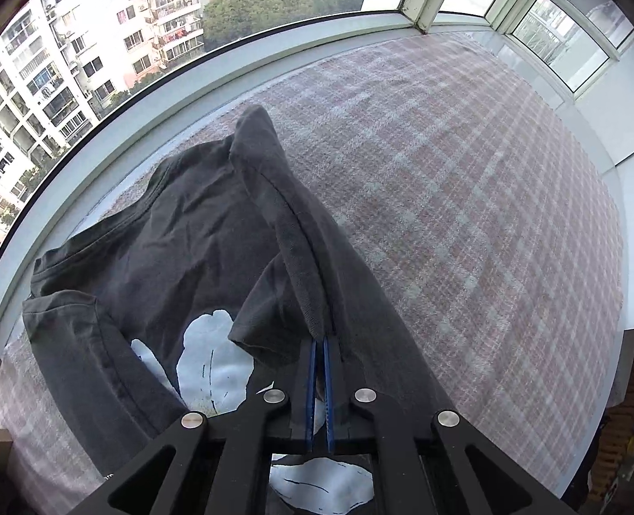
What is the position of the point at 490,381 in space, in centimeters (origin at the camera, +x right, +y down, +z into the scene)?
(15.2, 10.7, 17.9)

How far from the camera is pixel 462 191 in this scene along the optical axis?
0.234 meters

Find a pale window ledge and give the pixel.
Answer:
(107, 143)

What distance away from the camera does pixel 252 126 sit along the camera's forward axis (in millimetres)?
161

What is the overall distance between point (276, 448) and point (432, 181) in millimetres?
244

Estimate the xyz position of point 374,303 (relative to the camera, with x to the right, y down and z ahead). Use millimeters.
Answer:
(29, 23, 129)

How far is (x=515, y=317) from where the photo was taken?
0.659ft

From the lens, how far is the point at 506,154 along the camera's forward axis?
273 mm

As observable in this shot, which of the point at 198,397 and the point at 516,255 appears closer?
the point at 198,397

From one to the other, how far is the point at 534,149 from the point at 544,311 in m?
0.270

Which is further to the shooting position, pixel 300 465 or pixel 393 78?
pixel 393 78

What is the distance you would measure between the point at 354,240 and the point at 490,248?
5.38 inches

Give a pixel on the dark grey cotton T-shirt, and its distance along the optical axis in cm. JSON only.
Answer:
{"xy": [160, 256], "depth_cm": 14.9}

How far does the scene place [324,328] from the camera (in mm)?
120

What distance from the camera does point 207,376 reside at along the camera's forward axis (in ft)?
0.421

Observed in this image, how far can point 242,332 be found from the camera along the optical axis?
0.132 metres

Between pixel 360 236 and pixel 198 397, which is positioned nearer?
pixel 198 397

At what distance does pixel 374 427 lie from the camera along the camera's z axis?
59mm

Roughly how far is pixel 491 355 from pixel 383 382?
0.142m
